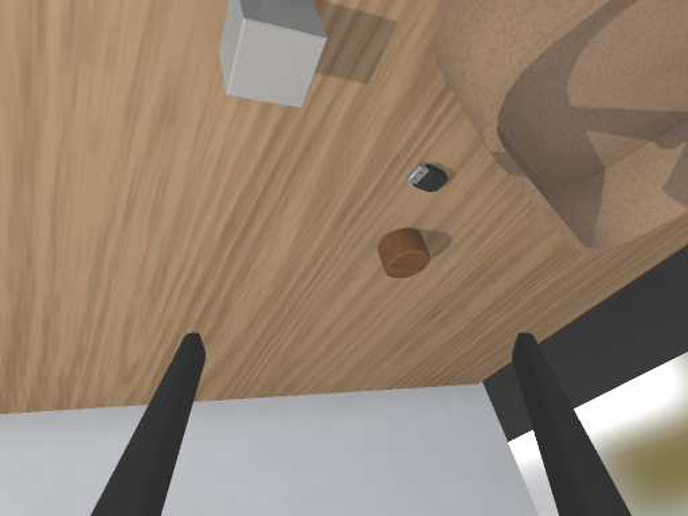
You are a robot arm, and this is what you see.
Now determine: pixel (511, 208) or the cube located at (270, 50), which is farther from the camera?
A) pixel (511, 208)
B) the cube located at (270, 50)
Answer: A) pixel (511, 208)
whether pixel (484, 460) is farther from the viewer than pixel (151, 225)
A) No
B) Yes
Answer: B) Yes
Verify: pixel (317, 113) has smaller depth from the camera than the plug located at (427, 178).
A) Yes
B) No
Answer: A) Yes
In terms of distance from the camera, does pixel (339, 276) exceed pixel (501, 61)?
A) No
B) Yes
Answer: B) Yes
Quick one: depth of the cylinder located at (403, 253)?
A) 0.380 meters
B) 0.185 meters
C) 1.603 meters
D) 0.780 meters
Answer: A) 0.380 meters
